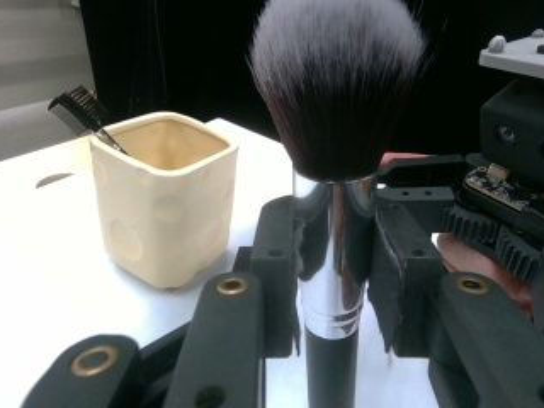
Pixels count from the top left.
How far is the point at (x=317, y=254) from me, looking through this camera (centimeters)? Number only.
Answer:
8.8
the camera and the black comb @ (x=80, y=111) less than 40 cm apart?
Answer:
yep
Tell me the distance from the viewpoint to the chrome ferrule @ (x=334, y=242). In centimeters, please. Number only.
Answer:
8.5
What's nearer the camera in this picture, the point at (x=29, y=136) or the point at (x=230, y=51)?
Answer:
point at (x=230, y=51)
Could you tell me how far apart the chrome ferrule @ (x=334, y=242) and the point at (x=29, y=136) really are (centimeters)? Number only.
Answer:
191.3
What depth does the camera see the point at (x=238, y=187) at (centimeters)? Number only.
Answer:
43.2
